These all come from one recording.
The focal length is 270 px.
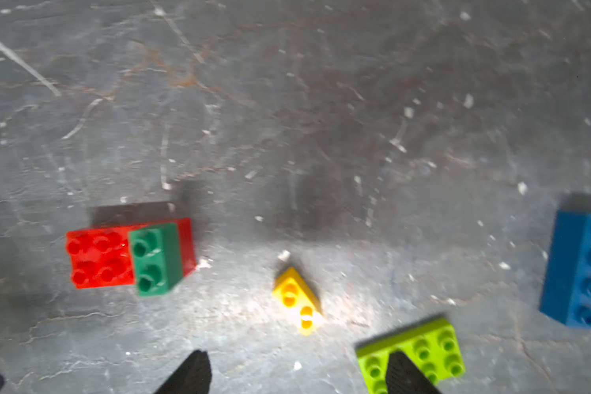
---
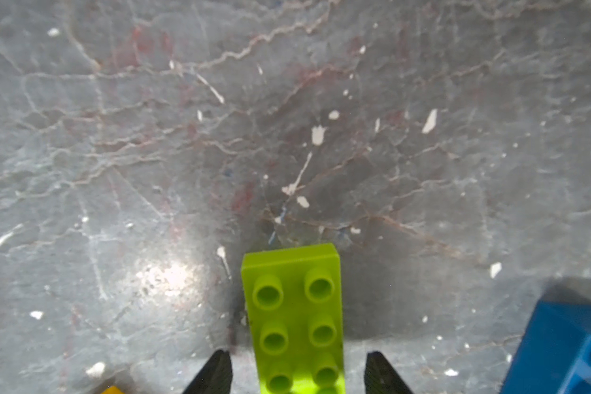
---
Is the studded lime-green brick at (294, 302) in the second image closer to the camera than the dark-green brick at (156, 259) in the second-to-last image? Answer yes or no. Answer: Yes
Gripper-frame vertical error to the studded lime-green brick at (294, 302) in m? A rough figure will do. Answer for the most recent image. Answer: Up: 0.03 m
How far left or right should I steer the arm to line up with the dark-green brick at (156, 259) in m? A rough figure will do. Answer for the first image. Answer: Left: 0.07 m
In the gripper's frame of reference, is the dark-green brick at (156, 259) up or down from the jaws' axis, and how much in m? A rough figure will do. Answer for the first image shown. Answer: Up: 0.01 m
